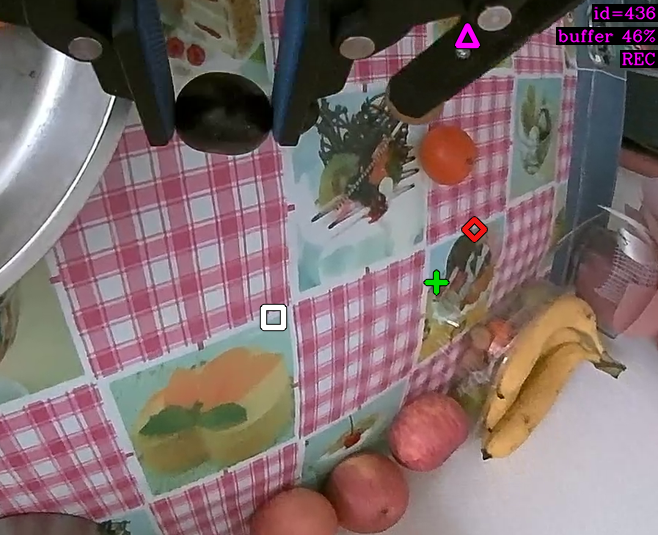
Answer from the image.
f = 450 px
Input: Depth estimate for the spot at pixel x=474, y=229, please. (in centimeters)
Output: 37.3
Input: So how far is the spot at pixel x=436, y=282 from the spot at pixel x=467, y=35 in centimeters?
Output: 25.9
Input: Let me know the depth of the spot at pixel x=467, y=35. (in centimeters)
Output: 12.0
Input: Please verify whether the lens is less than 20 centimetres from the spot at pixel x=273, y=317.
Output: No
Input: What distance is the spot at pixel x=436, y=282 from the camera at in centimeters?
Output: 36.2
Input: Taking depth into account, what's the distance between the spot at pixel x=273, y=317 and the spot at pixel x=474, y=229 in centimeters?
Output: 20.3
